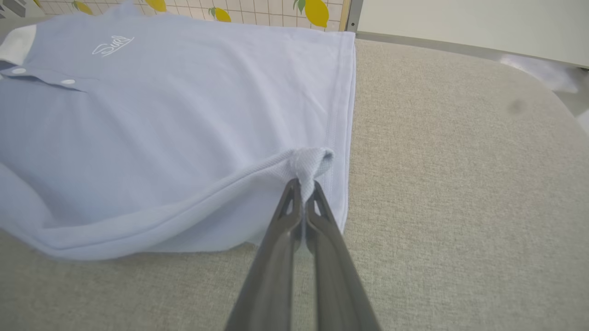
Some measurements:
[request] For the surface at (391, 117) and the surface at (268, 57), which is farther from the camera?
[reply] The surface at (268, 57)
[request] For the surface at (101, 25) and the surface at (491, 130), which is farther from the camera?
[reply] The surface at (101, 25)
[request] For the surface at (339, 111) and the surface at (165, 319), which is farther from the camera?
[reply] The surface at (339, 111)
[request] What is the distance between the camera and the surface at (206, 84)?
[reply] 24.9 cm
